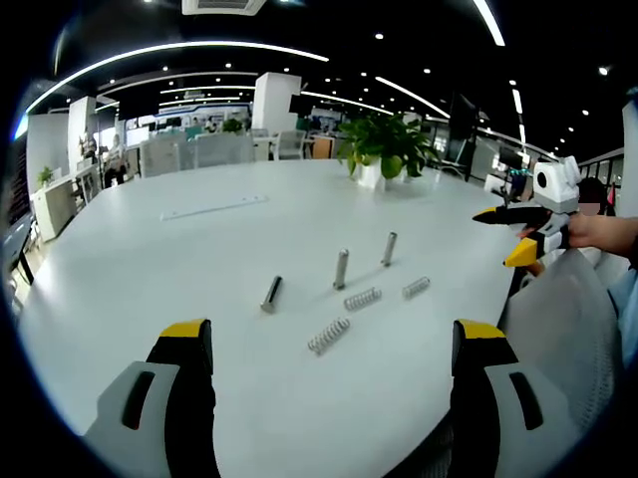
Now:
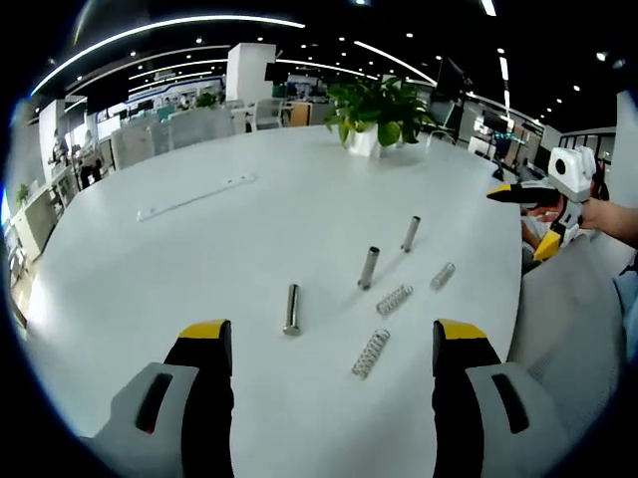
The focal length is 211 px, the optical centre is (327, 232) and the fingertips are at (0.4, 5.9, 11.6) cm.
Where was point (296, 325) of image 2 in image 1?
[273, 304]
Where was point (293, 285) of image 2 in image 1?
[278, 277]
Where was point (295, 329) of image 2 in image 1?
[271, 307]
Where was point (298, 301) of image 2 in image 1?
[278, 290]
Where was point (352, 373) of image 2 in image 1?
[308, 349]
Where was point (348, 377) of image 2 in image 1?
[305, 352]
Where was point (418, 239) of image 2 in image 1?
[400, 257]
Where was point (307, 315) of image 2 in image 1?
[283, 300]
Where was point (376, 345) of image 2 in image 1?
[335, 329]
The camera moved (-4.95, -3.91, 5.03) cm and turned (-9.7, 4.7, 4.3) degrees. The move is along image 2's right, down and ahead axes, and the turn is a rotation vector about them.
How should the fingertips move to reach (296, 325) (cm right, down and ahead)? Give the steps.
Match in image 1: (273, 304)
Lens distortion: small
Corrected for the turn = (273, 304) rotated by (9.7, -4.7, -4.3) degrees = (261, 271)
Parallax in y = 271 − 325 = -54 px
Pixels from centre = 271 − 232 = 39 px
Depth = (focal length × move down − pixels from centre × move ahead) / parallax = (211 × (-3.91) − 39 × 5.03) / (-54) = (-825.01 − 196.17) / (-54) = -1021.18 / (-54) = 18.9 cm
Right of the camera ≈ -3.0 cm
Down from the camera ≈ 9.0 cm
From the fingertips = (right, down, depth) − fingertips = (-3.0, 9.0, 18.9) − (0.4, 5.9, 11.6) = (-3.4, 3.1, 7.3) cm
Would the fingertips close on that exact spot? no
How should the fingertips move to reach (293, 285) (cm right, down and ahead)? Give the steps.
Match in image 1: (278, 277)
Lens distortion: small
Corrected for the turn = (278, 277) rotated by (9.7, -4.7, -4.3) degrees = (263, 245)
Parallax in y = 245 − 285 = -40 px
Pixels from centre = 245 − 232 = 13 px
Depth = (focal length × move down − pixels from centre × move ahead) / parallax = (211 × (-3.91) − 13 × 5.03) / (-40) = (-825.01 − 65.39) / (-40) = -890.4 / (-40) = 22.3 cm
Right of the camera ≈ -3.7 cm
Down from the camera ≈ 5.7 cm
From the fingertips = (right, down, depth) − fingertips = (-3.7, 5.7, 22.3) − (0.4, 5.9, 11.6) = (-4.1, -0.2, 10.7) cm
Would the fingertips close on that exact spot? no
